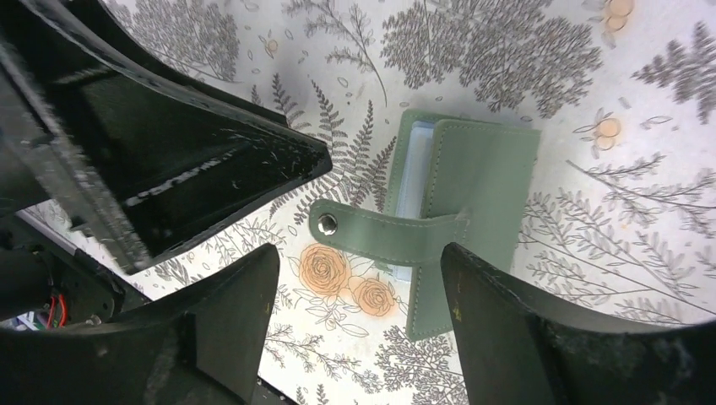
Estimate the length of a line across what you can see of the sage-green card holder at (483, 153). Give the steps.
Real size ~ 9.4 cm
Edges: (395, 155), (508, 269)
Size in the image = sqrt((508 - 395)**2 + (269 - 155)**2) = 161 px
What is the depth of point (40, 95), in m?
0.099
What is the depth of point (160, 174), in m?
0.126
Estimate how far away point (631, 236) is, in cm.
19.4
